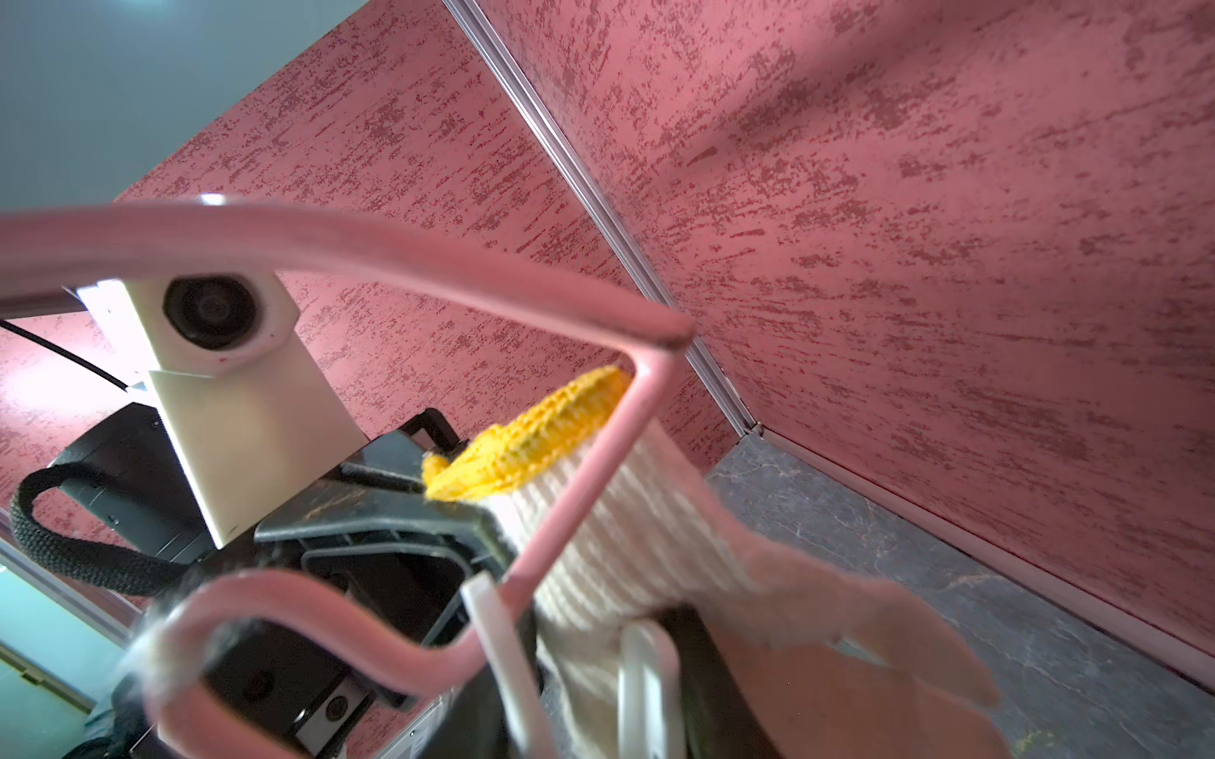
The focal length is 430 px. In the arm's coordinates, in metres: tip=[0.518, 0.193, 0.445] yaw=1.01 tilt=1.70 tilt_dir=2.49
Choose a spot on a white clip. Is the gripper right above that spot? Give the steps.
White clip: at (647, 684)
Spot straight below the gripper: (603, 613)
Gap right in the picture: about 0.013 m
Gap up in the picture: about -0.024 m
Picture right, in the arm's axes = (cos(yaw), sin(yaw)) = (cos(1.01), sin(1.01)) = (0.532, 0.847)
Picture up, in the arm's axes = (-sin(yaw), cos(yaw)) = (-0.847, 0.532)
Move = gap right * picture right + gap up * picture up = 0.013 * (0.532, 0.847) + (-0.024) * (-0.847, 0.532) = (0.027, -0.002) m
New position = tip + move = (0.518, 0.193) + (0.027, -0.002) = (0.545, 0.191) m
Length of the move = sqrt(0.027^2 + (-0.002)^2) = 0.027 m
Lined up (within 0.02 m)? 0.027 >= 0.02, so no
